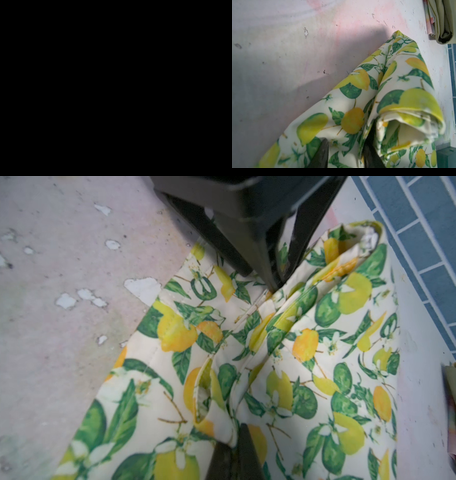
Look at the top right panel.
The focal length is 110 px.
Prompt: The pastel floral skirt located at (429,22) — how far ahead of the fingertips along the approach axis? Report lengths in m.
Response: 0.262 m

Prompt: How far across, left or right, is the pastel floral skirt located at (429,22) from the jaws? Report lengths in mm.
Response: 234 mm right

